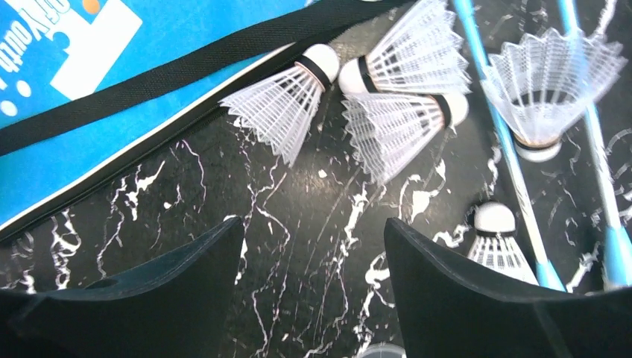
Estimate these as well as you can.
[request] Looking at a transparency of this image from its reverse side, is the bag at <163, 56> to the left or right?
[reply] Right.
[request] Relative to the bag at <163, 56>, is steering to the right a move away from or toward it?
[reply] Away from.
